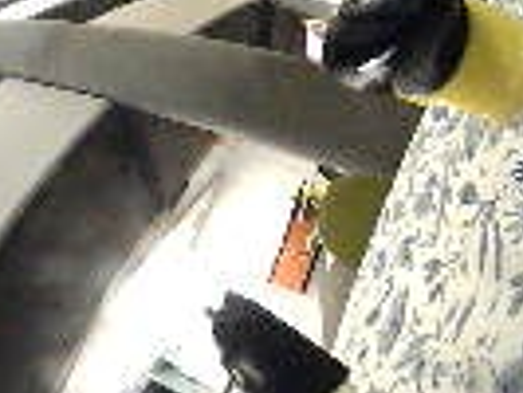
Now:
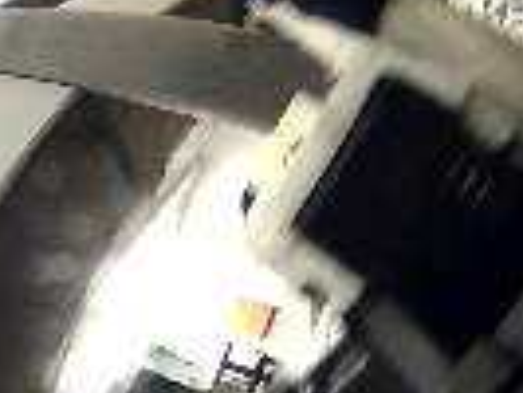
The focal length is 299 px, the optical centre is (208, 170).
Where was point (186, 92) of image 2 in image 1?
[213, 111]
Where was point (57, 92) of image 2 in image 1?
[88, 103]
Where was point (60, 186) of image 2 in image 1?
[87, 195]
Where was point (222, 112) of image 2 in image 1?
[247, 132]
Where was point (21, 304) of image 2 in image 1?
[38, 306]
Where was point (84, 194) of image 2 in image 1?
[109, 204]
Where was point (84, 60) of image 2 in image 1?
[115, 74]
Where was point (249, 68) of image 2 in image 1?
[279, 92]
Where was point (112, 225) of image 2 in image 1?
[132, 236]
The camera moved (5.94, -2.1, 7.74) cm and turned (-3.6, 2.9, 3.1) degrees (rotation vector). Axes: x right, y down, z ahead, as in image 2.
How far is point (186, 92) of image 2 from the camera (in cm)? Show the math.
In image 1: (213, 111)
Lens distortion: small
Without the rotation = (213, 111) rotated by (3.6, -2.9, -3.1) degrees = (194, 91)
Parallax in x = 194 - 186 = 8 px, too small to triangulate
Depth by eye ≈ 176.5 cm
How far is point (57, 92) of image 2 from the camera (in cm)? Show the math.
In image 1: (88, 103)
Lens distortion: too large to triangulate
Depth by eye ≈ 205.5 cm
